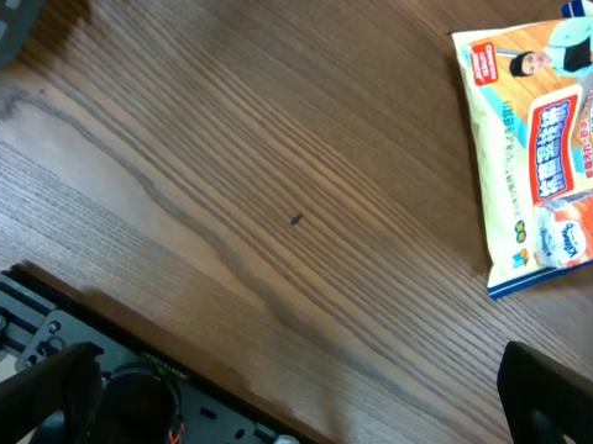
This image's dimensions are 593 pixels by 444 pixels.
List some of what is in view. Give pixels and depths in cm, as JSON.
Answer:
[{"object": "yellow packet", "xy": [552, 148], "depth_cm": 31.9}]

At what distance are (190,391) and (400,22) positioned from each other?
345 millimetres

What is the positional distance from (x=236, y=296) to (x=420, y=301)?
6.63 inches

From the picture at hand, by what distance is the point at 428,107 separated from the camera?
1.099 ft

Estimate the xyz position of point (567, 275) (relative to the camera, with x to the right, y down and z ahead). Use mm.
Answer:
(258, 51, 375)

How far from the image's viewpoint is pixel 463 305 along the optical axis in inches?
14.70

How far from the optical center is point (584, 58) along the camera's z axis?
0.290 meters

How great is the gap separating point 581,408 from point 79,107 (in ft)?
1.157

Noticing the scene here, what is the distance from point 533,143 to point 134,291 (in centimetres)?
35.0

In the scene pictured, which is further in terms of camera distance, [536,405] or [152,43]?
[152,43]

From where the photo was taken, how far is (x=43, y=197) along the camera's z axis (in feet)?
1.072

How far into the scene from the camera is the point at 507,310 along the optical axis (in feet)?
1.240

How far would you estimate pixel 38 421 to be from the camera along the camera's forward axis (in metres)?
0.076

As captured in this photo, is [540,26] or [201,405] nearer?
[540,26]

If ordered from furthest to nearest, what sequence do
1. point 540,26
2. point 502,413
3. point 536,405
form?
point 502,413 > point 540,26 > point 536,405

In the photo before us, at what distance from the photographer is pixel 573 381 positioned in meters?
0.070

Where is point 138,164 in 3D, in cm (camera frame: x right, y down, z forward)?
(-12.8, -4.7, 32.7)

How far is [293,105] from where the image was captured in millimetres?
326
